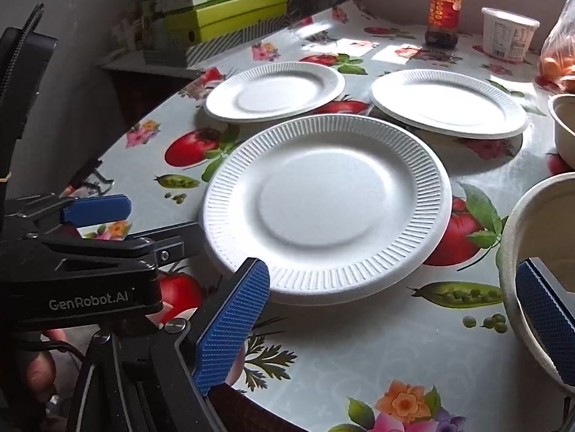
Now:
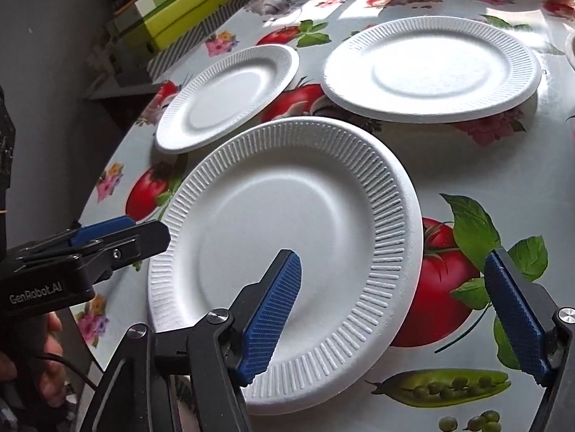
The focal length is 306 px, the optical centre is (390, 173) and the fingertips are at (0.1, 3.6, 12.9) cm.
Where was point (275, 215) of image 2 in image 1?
[334, 175]
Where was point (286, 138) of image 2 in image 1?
[346, 126]
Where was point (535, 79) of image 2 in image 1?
[523, 125]
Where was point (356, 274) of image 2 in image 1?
[402, 216]
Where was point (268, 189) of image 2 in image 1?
[328, 158]
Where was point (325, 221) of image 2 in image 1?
[376, 183]
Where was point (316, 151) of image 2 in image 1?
[371, 139]
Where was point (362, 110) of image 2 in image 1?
[405, 120]
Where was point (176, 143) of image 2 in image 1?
[230, 115]
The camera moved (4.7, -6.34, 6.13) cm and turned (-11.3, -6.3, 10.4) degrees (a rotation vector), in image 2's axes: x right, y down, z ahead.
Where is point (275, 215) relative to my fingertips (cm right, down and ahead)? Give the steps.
In image 1: (334, 175)
Lens distortion: small
With the camera's turn undone = (334, 175) rotated by (11.3, 6.3, -10.4) degrees = (363, 122)
Disparity in y = 122 − 215 = -93 px
Pixels from centre = 122 − 173 = -51 px
Depth = (focal length × move down − pixels from centre × move ahead) ÷ disparity = (306 × (-6.34) − (-51) × 6.13) ÷ (-93) = (-1940.04 − (-312.63)) ÷ (-93) = -1627.41 ÷ (-93) = 17.5 cm
Right of the camera ≈ -6.9 cm
Down from the camera ≈ 2.5 cm
From the fingertips = (right, down, depth) − fingertips = (-6.9, 2.5, 17.5) − (0.1, 3.6, 12.9) = (-7.0, -1.1, 4.6) cm
Would the fingertips close on that exact spot? no
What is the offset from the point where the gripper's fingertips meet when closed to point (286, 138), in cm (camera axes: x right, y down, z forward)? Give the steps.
In image 1: (346, 126)
Lens distortion: small
With the camera's turn undone = (346, 126) rotated by (11.3, 6.3, -10.4) degrees = (365, 69)
Disparity in x = 365 − 286 = 79 px
Pixels from centre = 365 − 390 = -25 px
Depth = (focal length × move right − pixels from centre × move ahead) ÷ disparity = (306 × 4.7 − (-25) × 6.13) ÷ 79 = (1438.2 − (-153.25)) ÷ 79 = 1591.45 ÷ 79 = 20.1 cm
Right of the camera ≈ -7.2 cm
Down from the camera ≈ -2.4 cm
From the fingertips = (right, down, depth) − fingertips = (-7.2, -2.4, 20.1) − (0.1, 3.6, 12.9) = (-7.3, -6.0, 7.2) cm
Would the fingertips close on that exact spot? no
